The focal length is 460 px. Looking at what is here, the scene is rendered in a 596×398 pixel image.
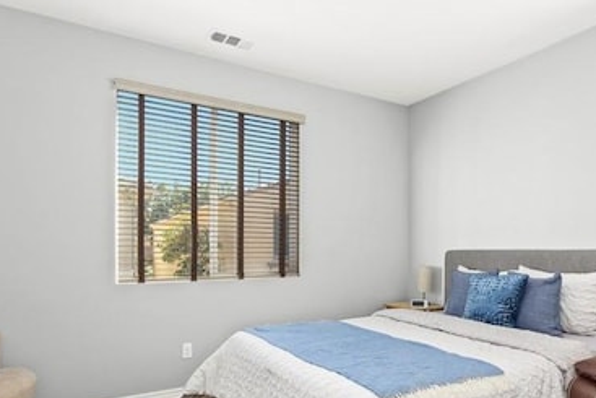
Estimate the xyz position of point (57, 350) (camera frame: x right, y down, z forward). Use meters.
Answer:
(-1.62, 1.04, 3.28)

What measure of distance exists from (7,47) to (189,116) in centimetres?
119

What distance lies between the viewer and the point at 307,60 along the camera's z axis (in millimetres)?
3937

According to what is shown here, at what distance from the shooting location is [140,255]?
3.58 m

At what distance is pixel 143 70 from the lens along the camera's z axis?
3.72 meters

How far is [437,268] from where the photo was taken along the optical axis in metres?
4.42

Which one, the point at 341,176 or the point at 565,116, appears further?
the point at 341,176

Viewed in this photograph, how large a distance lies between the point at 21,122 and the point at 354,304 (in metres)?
3.02

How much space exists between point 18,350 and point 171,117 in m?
1.93

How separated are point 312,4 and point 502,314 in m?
2.30

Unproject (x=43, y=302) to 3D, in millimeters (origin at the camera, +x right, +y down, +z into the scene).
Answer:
(-1691, 715, 3274)

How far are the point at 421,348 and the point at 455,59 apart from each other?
251 centimetres

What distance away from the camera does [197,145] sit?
3870mm

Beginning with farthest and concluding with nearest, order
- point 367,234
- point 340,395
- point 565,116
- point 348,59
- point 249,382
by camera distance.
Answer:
point 367,234
point 348,59
point 565,116
point 249,382
point 340,395

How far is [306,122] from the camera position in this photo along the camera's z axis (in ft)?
14.3

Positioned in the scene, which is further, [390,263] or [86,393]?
[390,263]

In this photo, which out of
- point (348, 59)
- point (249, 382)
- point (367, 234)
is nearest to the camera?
point (249, 382)

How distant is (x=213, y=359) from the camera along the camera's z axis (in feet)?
9.20

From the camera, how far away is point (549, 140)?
3388 millimetres

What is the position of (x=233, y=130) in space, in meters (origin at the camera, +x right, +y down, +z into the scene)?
(-0.52, -0.55, 4.04)

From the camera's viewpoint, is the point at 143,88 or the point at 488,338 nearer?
the point at 488,338

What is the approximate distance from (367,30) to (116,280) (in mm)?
2544

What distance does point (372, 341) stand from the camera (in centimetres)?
247
